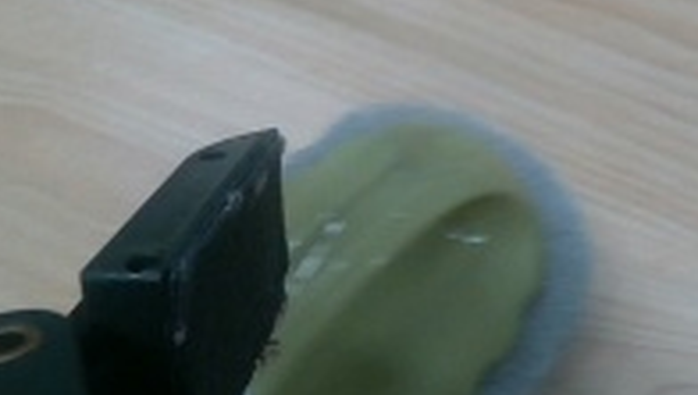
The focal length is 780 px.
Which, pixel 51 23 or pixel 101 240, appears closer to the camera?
pixel 101 240

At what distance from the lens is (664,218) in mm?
200

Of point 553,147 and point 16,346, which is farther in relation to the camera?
point 553,147

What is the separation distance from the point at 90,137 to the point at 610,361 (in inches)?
5.92

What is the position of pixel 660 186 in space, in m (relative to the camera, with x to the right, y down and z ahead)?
(0.086, -0.003, 0.205)

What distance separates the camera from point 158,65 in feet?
0.77

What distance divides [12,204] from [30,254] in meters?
0.02

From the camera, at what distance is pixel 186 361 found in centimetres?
7.4

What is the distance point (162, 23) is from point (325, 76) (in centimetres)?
5.5

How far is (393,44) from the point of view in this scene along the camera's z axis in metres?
0.23

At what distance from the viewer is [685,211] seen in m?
0.20

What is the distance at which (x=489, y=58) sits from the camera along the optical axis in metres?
0.23

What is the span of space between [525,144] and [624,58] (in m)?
0.05

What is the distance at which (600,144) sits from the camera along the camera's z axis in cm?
21.2

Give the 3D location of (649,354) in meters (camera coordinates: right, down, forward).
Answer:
(0.073, 0.038, 0.182)

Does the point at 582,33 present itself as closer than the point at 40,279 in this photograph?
No

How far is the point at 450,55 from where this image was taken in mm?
231

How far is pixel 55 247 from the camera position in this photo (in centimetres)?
20.6

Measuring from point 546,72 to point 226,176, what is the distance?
158 millimetres

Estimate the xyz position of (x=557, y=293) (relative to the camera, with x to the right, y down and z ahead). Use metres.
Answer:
(0.052, 0.024, 0.190)

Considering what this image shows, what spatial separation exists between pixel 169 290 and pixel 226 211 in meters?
0.01

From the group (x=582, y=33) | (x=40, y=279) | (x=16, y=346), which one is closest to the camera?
(x=16, y=346)

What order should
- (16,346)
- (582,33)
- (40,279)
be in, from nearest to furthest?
(16,346)
(40,279)
(582,33)
